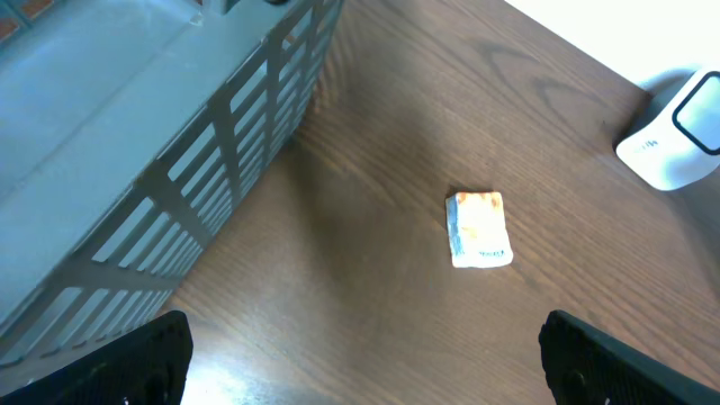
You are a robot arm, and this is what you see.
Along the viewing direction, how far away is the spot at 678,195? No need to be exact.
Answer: 0.47 m
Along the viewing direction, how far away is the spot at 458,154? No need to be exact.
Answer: 0.42 m
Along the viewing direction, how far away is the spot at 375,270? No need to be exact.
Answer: 0.36 m
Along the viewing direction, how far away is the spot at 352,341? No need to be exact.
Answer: 0.34 m
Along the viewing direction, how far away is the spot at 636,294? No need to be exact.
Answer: 0.42 m
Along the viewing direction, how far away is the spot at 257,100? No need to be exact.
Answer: 0.18 m
